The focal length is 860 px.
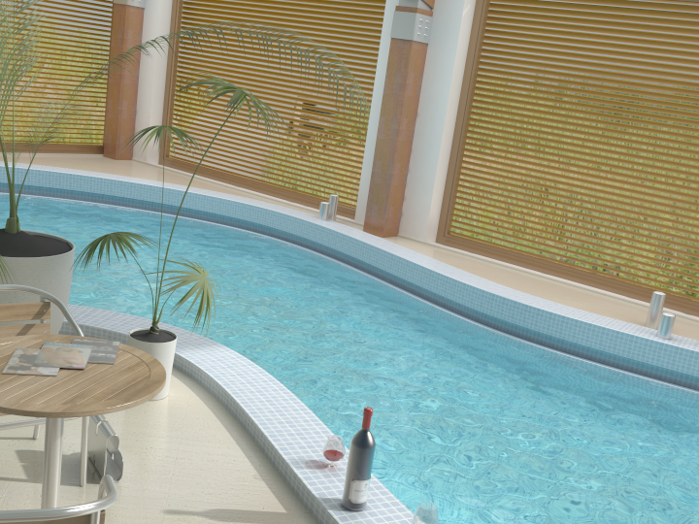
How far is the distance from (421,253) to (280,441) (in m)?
5.42

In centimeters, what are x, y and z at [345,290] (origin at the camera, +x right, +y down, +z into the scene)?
(-4, 28, 832)

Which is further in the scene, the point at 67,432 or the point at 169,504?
the point at 67,432

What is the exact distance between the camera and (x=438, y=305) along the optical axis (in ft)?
27.1

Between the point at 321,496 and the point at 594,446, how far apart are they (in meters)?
2.45

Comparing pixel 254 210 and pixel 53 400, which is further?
pixel 254 210

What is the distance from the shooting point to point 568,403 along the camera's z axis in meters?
6.09

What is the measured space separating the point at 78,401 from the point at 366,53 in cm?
869

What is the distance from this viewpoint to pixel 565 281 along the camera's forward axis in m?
8.78

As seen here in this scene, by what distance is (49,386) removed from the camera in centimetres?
274

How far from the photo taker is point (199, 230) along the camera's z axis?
10.1 m

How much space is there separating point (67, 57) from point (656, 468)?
1516 cm

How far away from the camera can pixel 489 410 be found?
5.73 metres

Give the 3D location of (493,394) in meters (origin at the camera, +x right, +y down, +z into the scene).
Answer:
(1.02, 0.94, 6.05)

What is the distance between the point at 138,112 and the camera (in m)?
12.9

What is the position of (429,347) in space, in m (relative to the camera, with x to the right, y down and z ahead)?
(0.65, 0.69, 6.91)

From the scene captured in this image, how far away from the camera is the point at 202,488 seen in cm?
368

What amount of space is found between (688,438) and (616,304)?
2631 millimetres

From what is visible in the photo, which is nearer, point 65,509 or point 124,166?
point 65,509

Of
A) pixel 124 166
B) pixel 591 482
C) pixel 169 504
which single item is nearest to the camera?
pixel 169 504

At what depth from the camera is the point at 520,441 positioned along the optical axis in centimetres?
530

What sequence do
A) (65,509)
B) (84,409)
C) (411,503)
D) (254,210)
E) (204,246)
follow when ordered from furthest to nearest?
(254,210)
(204,246)
(411,503)
(84,409)
(65,509)

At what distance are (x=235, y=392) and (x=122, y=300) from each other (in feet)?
9.08
